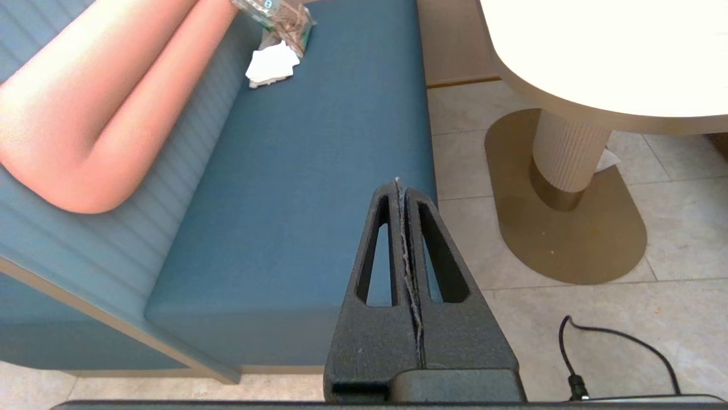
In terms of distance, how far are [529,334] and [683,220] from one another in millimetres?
587

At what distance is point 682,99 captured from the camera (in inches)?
13.48

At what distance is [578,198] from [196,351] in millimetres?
1091

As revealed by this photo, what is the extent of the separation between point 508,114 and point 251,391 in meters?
1.27

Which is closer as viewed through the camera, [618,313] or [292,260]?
[292,260]

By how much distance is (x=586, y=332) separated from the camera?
918 mm

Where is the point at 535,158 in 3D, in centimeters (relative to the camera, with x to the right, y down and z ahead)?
(51.9, -15.9, 113.5)

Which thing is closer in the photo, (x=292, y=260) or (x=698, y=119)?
(x=698, y=119)

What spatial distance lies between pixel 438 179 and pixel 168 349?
0.94m

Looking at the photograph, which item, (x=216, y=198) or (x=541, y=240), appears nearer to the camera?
(x=216, y=198)

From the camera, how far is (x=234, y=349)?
76.2 centimetres

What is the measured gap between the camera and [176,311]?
613 mm

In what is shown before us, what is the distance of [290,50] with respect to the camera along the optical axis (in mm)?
1076

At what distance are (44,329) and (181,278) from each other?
0.979 ft

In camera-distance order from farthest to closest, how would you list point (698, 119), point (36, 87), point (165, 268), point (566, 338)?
point (566, 338)
point (165, 268)
point (36, 87)
point (698, 119)

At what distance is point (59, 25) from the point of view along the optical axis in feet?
1.85

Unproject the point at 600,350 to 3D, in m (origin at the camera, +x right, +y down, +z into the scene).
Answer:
(0.566, 0.338, 0.889)

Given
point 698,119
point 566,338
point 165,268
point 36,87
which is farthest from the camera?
point 566,338

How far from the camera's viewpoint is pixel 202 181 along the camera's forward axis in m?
0.81

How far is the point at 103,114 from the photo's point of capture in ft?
1.83

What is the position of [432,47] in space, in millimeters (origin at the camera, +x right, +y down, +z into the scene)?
(272, -668, 1520)

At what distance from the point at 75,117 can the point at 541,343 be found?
1043 millimetres

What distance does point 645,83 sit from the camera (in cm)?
36.3
